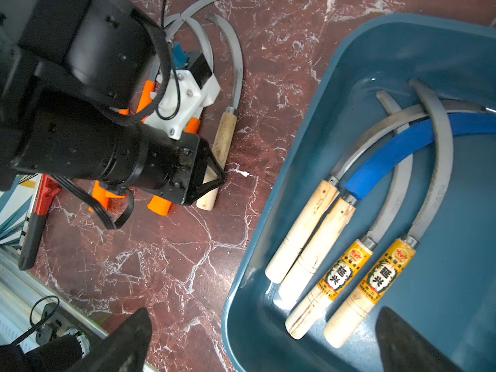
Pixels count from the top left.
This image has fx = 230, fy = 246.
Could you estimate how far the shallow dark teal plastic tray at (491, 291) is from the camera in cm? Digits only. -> 22.2
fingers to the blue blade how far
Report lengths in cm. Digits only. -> 24.5
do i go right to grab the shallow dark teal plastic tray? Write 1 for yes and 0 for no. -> 1
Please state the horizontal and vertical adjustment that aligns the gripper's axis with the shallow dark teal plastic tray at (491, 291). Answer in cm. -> right: 22.6; down: 9.5
